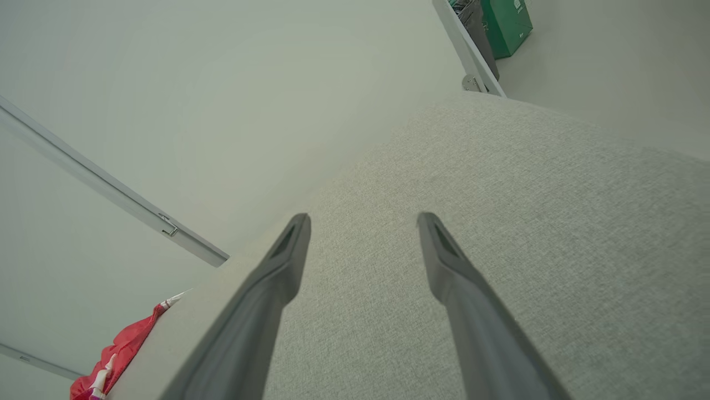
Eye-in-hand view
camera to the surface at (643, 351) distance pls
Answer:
Around 126 mm.
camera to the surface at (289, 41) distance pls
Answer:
Around 626 mm.
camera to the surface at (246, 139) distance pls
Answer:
Around 725 mm.
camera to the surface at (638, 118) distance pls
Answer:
Around 686 mm.
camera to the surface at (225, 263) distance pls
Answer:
Around 521 mm.
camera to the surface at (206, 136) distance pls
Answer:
Around 705 mm.
